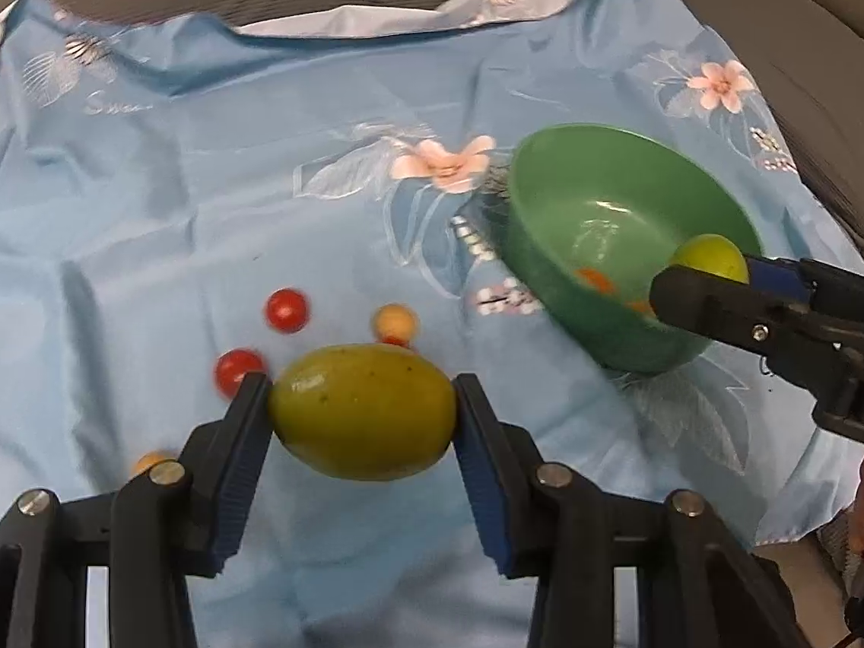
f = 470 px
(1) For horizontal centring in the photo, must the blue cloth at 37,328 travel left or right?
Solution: right
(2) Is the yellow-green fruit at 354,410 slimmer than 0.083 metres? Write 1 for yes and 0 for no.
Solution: 1
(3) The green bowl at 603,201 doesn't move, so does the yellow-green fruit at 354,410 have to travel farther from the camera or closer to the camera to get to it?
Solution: farther
